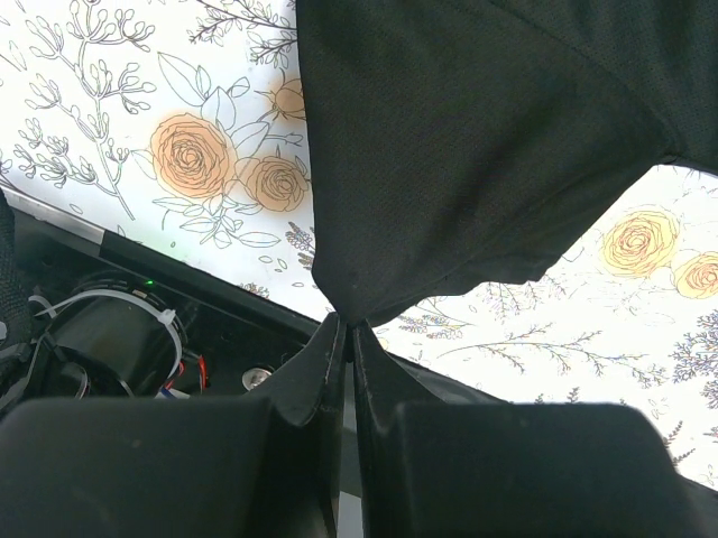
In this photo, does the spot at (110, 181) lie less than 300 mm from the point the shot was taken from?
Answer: yes
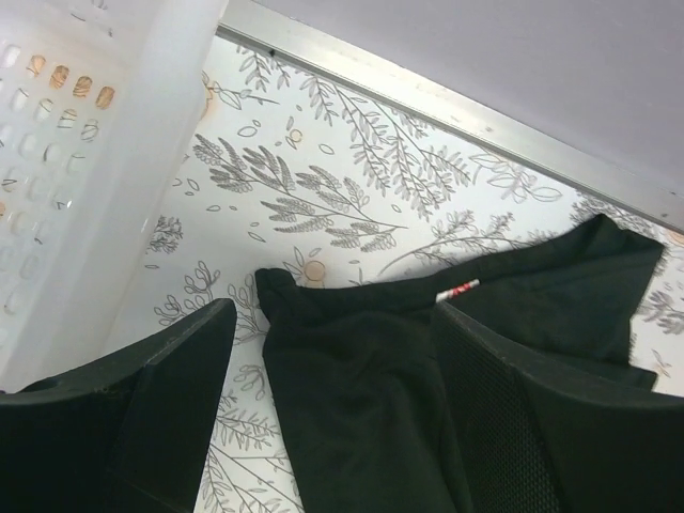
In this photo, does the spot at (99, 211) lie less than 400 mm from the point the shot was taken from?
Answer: yes
